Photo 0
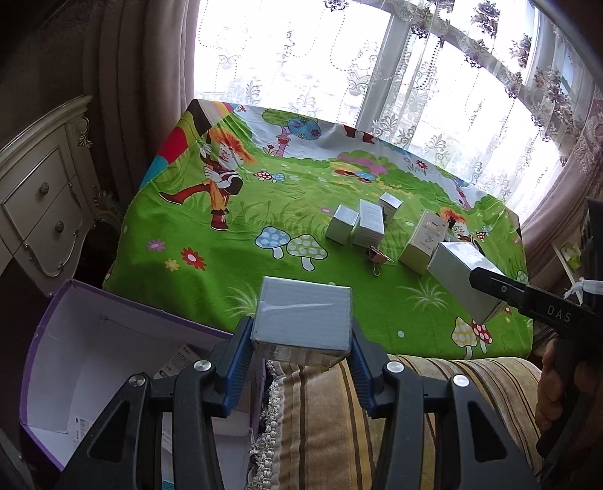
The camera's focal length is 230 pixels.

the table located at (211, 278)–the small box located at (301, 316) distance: 19.1 cm
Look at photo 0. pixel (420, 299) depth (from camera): 31.4 cm
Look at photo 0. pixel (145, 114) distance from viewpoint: 40.2 cm
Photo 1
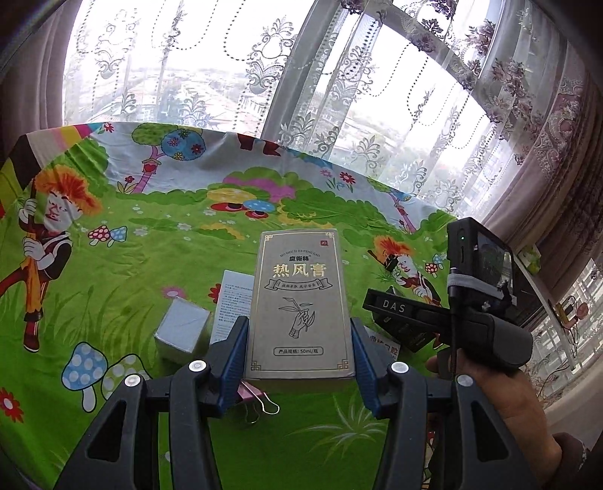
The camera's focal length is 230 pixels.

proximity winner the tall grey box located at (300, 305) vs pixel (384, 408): Pixel (384, 408)
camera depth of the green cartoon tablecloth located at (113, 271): 20.2 cm
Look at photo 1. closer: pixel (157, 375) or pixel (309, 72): Pixel (157, 375)
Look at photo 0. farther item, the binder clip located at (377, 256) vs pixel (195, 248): The binder clip located at (377, 256)
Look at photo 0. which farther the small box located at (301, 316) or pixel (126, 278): Pixel (126, 278)
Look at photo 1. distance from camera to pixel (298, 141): 52.2 cm
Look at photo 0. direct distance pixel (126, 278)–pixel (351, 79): 77.3 cm
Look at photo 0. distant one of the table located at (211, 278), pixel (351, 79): Pixel (351, 79)
